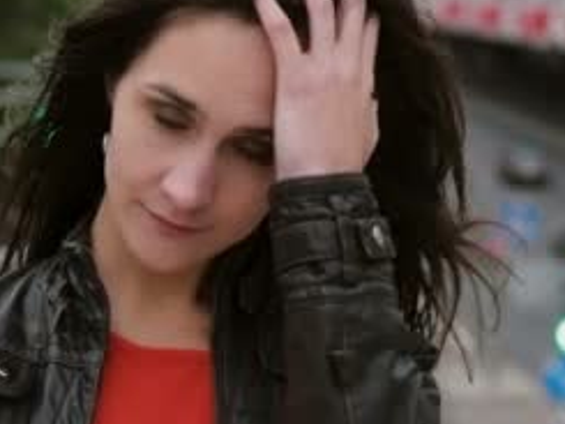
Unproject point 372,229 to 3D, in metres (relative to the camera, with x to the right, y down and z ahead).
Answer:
(0.13, 0.02, 2.43)

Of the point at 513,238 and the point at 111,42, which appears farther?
the point at 513,238

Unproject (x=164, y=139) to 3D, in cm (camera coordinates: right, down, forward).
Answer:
(-17, -11, 252)

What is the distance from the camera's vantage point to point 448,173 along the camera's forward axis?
2933mm

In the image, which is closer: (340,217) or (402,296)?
(340,217)

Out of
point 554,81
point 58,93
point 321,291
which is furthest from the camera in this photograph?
point 554,81

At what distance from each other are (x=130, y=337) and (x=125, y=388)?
0.10 metres

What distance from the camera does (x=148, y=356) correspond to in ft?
8.54

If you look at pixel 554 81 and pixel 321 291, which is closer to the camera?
pixel 321 291

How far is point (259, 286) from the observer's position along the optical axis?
8.70ft

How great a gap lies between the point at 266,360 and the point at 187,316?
0.54 feet

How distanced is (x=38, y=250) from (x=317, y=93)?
2.33ft

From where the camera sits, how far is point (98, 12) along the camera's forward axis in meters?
2.62

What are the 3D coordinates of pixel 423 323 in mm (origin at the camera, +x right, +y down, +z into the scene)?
(234, 186, 2898)

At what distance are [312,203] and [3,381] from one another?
51cm

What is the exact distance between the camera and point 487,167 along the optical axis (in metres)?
61.2

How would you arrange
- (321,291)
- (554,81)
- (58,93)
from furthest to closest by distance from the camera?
(554,81), (58,93), (321,291)

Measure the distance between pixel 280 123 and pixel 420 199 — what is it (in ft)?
1.55

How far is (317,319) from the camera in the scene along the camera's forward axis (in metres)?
2.37

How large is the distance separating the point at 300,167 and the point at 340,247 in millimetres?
129

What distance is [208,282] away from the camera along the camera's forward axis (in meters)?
2.68

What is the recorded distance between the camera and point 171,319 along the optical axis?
2.64 meters

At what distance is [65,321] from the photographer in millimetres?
2588
